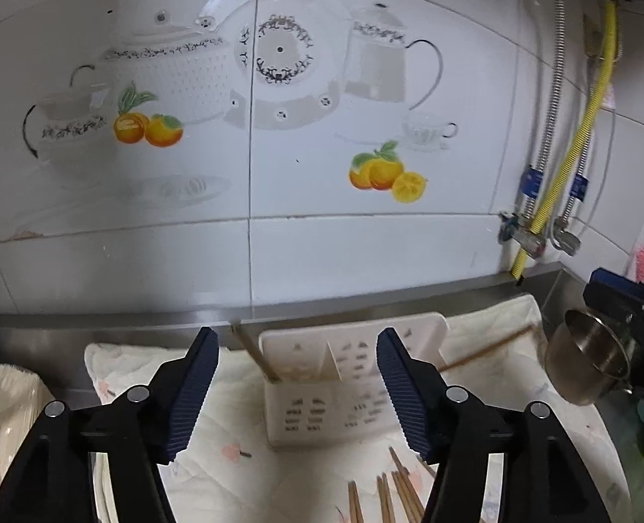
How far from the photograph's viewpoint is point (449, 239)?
39.3 centimetres

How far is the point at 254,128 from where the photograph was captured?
0.821 ft

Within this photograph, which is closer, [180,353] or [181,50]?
[181,50]

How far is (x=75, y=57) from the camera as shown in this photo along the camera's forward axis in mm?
154

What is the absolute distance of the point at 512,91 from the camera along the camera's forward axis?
30.2 centimetres

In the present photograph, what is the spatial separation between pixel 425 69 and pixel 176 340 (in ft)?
1.307

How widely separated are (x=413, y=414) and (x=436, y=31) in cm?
34.2

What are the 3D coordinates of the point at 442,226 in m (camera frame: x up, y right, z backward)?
(0.045, 0.158, -0.378)

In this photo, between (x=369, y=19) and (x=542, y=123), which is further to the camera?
(x=542, y=123)

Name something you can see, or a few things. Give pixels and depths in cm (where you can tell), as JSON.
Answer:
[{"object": "steel pot", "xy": [589, 362]}, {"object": "cream plastic utensil holder", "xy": [335, 381], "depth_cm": 23.5}, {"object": "wooden chopstick", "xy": [253, 352]}, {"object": "pale quilted cloth", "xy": [235, 491], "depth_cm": 24.7}]

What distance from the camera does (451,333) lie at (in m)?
0.445

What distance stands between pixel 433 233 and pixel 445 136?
0.411 feet

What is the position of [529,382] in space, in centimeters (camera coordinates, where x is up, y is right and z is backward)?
(-20.3, 35.3, -40.1)

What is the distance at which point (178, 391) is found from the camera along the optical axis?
7.7 cm

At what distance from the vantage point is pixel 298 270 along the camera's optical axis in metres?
0.346

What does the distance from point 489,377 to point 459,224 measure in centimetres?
25.1

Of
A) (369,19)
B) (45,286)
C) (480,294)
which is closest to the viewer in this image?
(369,19)

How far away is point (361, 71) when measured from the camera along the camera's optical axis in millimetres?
248
